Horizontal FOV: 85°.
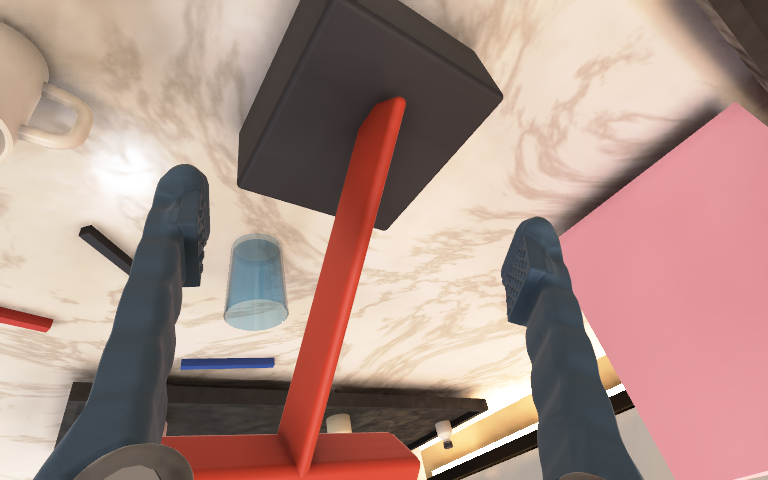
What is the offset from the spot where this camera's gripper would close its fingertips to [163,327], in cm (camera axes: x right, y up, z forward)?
(-4.4, -2.7, -7.9)

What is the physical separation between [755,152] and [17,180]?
743 millimetres

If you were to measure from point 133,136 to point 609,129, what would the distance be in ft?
1.696

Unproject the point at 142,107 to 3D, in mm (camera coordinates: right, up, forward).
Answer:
(-214, 118, 370)

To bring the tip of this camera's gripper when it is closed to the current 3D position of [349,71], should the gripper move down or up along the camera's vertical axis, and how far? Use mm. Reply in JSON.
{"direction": "up", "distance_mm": 113}

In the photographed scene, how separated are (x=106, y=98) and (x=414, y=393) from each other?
3.189ft

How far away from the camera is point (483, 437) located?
64.87 inches

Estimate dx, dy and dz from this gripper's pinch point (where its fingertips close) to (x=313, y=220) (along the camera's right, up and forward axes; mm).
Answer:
(-81, 18, 346)

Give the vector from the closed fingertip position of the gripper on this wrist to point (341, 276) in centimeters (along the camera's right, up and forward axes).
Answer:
(-2.3, -3.3, 12.4)

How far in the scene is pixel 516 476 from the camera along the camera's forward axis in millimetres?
1450

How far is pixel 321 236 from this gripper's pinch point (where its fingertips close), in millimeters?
380

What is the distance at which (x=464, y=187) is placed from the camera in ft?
1.735

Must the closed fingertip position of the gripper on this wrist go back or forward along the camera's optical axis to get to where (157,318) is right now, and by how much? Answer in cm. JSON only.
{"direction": "back", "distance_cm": 8.0}

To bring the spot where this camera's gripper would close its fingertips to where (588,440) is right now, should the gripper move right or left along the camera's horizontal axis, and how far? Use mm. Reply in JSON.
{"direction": "right", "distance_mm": 51}

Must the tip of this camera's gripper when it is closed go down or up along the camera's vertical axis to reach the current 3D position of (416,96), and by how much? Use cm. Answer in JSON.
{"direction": "up", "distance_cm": 10.4}

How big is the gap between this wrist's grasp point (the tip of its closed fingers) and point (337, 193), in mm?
214

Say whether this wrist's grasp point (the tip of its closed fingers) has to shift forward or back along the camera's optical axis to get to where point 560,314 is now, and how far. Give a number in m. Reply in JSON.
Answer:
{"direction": "back", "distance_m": 0.050}

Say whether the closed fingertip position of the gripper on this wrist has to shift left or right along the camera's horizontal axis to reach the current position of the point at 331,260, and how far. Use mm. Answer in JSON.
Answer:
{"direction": "left", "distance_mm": 33}

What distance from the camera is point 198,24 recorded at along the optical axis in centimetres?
32.7

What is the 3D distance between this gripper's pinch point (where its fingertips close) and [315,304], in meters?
0.166
